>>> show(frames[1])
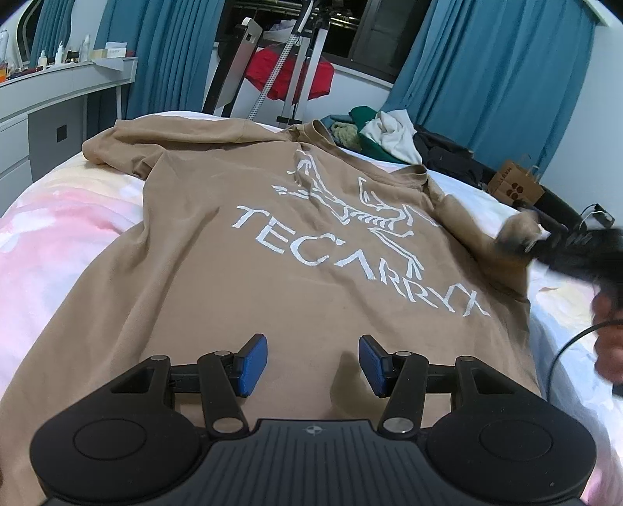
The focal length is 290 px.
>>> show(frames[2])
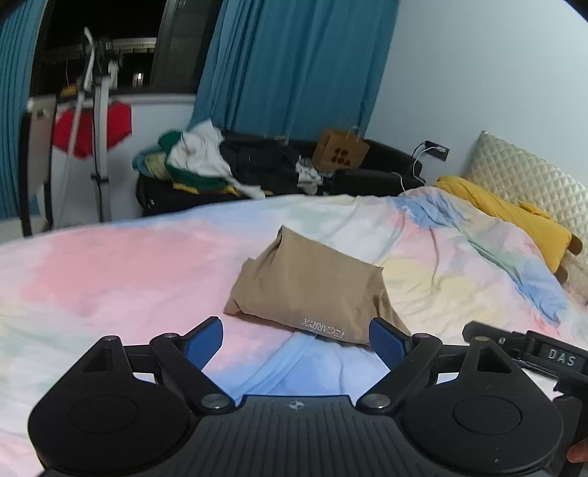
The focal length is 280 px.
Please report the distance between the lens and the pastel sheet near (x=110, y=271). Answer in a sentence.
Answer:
Its depth is about 378mm.
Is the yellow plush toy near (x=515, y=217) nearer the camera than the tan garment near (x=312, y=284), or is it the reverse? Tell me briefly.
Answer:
The tan garment, by the look of it.
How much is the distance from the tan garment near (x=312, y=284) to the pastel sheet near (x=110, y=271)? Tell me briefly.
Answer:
Around 335mm.
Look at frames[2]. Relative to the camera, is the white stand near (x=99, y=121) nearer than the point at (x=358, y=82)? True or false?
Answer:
True.
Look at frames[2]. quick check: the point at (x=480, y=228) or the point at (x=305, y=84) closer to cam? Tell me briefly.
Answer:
The point at (x=480, y=228), I think.
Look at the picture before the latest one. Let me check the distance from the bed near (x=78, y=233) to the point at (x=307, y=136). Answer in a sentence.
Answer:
That's roughly 368mm.
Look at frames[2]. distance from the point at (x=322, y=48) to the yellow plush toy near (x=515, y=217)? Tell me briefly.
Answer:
Approximately 1497mm.
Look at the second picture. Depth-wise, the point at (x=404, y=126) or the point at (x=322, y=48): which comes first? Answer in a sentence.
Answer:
The point at (x=322, y=48) is closer.
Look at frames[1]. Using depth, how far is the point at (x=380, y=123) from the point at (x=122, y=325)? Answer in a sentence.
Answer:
It's about 1301mm.
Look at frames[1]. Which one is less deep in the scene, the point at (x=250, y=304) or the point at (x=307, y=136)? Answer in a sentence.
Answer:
The point at (x=250, y=304) is in front.
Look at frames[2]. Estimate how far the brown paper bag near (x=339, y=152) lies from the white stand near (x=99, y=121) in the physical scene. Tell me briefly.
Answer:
approx 1392mm
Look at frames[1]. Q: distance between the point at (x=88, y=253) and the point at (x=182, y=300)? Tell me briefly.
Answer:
Looks like 98mm.
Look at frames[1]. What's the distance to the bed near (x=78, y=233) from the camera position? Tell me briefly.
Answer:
188mm from the camera.
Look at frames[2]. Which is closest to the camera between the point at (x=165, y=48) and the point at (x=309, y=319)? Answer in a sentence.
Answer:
The point at (x=309, y=319) sits closer.
